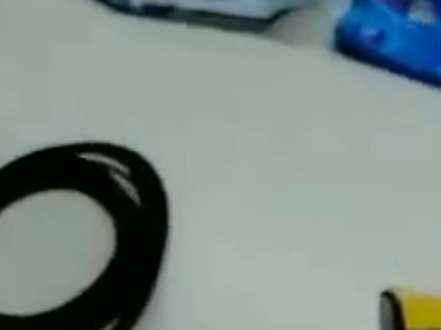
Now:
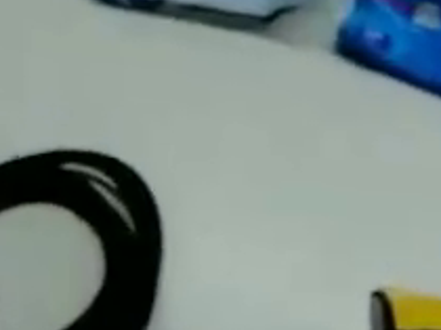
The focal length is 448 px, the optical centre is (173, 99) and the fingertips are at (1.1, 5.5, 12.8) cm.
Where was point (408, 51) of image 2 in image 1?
[402, 45]
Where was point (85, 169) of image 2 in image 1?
[101, 158]
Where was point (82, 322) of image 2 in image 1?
[92, 291]
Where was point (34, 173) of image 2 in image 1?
[53, 163]
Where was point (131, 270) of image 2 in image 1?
[138, 245]
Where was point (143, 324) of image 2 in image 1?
[146, 299]
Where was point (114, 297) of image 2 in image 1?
[121, 269]
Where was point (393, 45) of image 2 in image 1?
[388, 40]
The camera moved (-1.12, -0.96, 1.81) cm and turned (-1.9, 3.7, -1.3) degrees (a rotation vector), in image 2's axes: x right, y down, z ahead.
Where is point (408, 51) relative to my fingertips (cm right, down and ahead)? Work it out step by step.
Same point in image 1: (402, 45)
Lens distortion: significant, but it mostly cancels in the depth
With the camera's turn undone = (402, 45) rotated by (1.9, -3.7, 1.3) degrees = (369, 36)
Shift in x = 369 - 408 = -39 px
Pixels from centre = 369 - 173 = 196 px
Depth = (focal length * move right - pixels from centre * move ahead) / shift = (448 * (-1.12) - 196 * 1.81) / (-39) = (-501.76 - 354.76) / (-39) = -856.52 / (-39) = 22.0 cm
Right of the camera ≈ 12.9 cm
Down from the camera ≈ -2.6 cm
Offset = (right, down, depth) - fingertips = (12.9, -2.6, 22.0) - (1.1, 5.5, 12.8) = (11.8, -8.1, 9.2) cm
Between the fingers? no
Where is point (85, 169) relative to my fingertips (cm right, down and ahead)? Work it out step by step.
Same point in image 1: (101, 158)
Lens distortion: small
With the camera's turn undone = (101, 158) rotated by (1.9, -3.7, 1.3) degrees = (70, 142)
Shift in y = 142 - 169 = -27 px
Pixels from centre = 142 - 99 = 43 px
Depth = (focal length * move down - pixels from centre * move ahead) / shift = (448 * (-0.96) - 43 * 1.81) / (-27) = (-430.08 - 77.83) / (-27) = -507.91 / (-27) = 18.8 cm
Right of the camera = (x - centre x) * depth / focal length = (85 - 173) * 18.8 / 448 = -3.7 cm
Down from the camera = (y - centre y) * depth / focal length = (169 - 99) * 18.8 / 448 = 2.9 cm
Offset = (right, down, depth) - fingertips = (-3.7, 2.9, 18.8) - (1.1, 5.5, 12.8) = (-4.8, -2.6, 6.0) cm
Between the fingers? no
